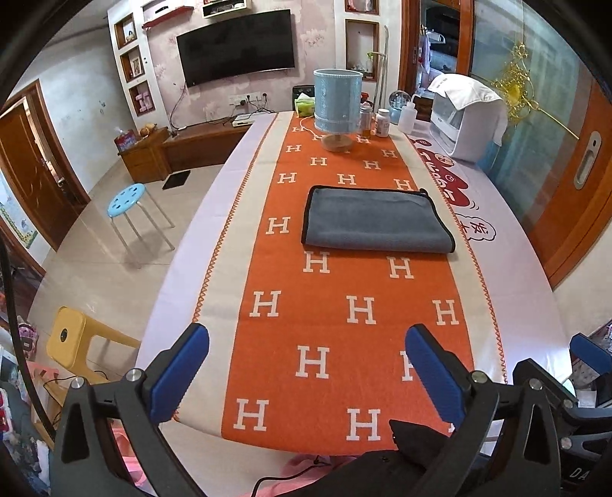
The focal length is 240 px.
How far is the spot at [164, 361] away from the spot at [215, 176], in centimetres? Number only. 222.5
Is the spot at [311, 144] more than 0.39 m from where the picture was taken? yes
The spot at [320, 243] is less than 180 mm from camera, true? no
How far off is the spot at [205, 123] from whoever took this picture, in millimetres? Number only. 2043
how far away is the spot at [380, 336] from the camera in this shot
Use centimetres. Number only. 32.1
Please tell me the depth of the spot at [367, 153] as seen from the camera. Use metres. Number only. 0.648
